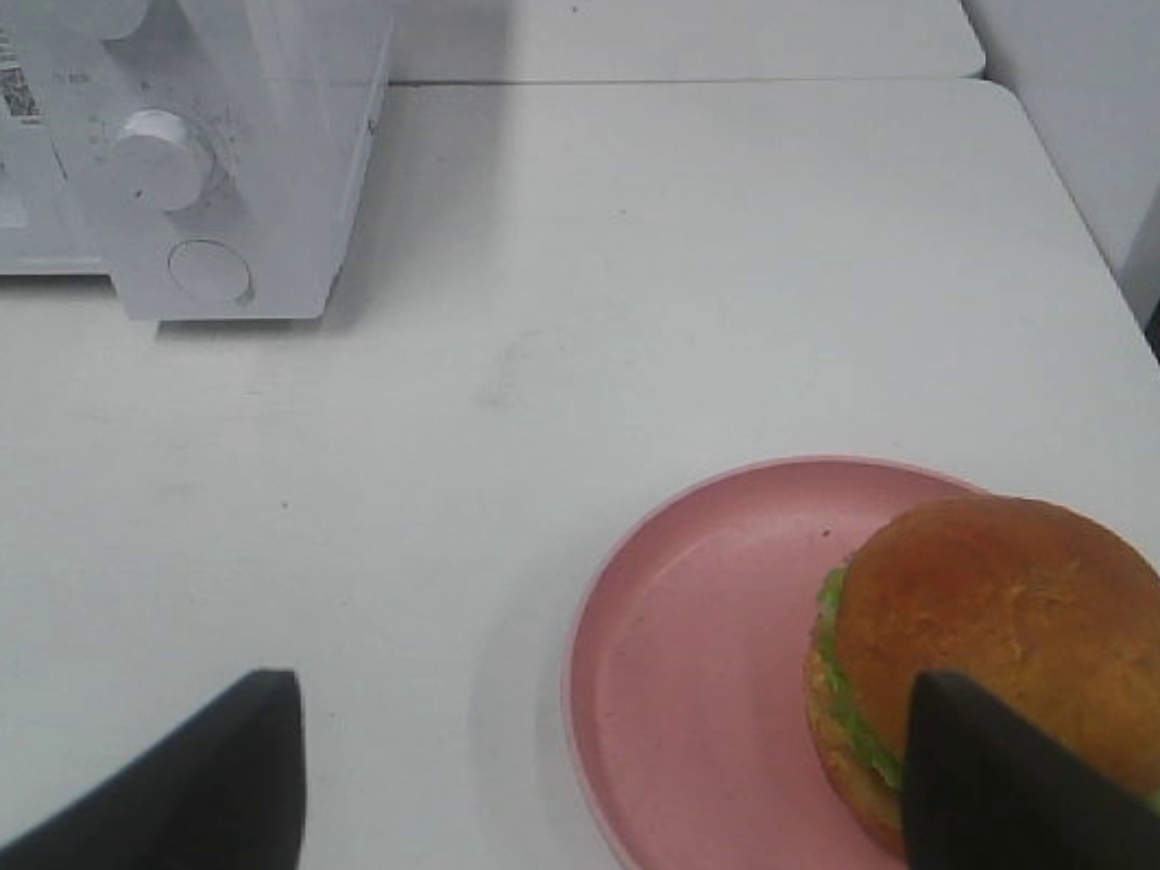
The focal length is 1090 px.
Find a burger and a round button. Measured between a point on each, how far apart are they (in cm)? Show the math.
Burger: at (1012, 591), depth ≈ 30.3 cm
Round button: at (208, 269), depth ≈ 49.8 cm
Difference in the image plane ≈ 31.9 cm
Depth difference = 49.8 - 30.3 = 19.5 cm
Distance = √(difference in the image plane² + depth difference²) = √(31.9² + 19.5²) = 37.4 cm
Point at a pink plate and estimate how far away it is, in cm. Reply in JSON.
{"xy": [707, 792], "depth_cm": 36.7}
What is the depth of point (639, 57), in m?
0.723
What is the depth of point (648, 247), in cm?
58.6
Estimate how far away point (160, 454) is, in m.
0.485
